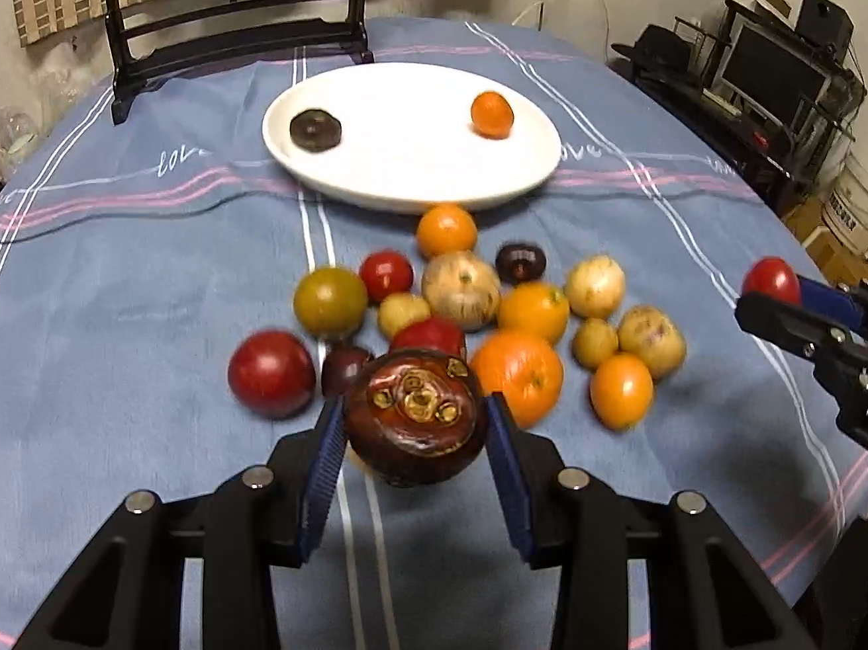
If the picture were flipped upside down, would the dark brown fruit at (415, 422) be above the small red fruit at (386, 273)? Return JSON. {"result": "yes"}
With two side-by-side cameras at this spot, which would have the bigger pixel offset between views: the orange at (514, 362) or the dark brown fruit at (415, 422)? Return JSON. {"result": "the dark brown fruit"}
